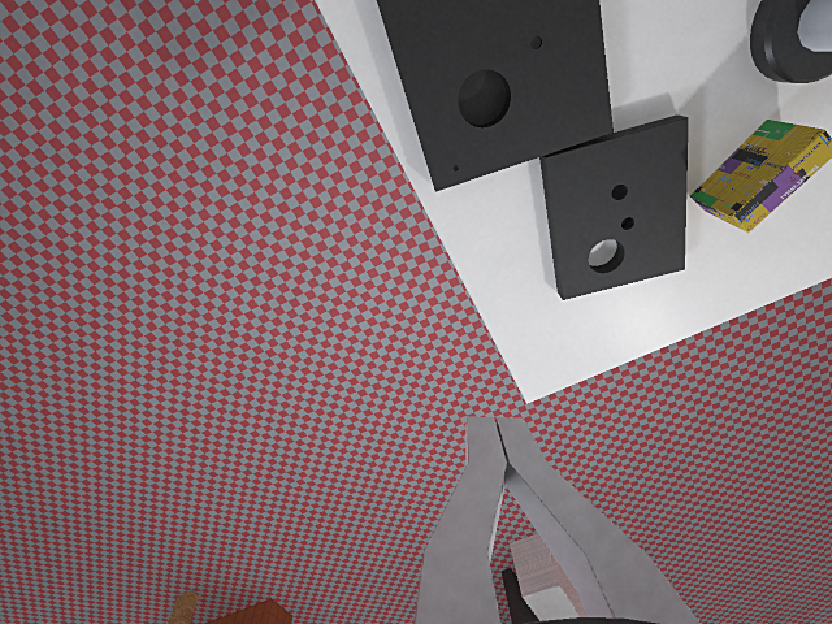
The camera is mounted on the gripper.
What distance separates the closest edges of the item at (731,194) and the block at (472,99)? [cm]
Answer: 11.2cm
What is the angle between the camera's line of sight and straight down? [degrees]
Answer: 29°
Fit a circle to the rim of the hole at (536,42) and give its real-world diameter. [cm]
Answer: 0.9cm
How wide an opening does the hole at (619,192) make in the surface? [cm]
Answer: 1.4cm
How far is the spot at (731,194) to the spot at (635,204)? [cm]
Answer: 7.5cm
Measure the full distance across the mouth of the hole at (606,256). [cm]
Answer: 3.5cm
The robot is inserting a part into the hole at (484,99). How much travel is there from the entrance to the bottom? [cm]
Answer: 1.8cm
